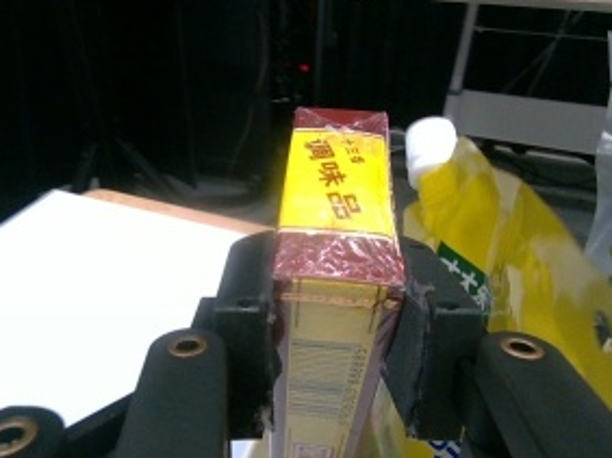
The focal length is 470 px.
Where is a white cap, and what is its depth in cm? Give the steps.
Pixel: (430, 137)
Endpoints: (406, 153), (452, 153)
Size in pixels = 452 - 406 = 46 px
True size ≈ 1.8 cm
Depth = focal length · true size / size in pixels = 470 · 1.8 / 46 = 18.4 cm
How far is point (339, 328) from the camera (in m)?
0.086
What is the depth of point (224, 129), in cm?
154.2
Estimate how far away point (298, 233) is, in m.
0.089
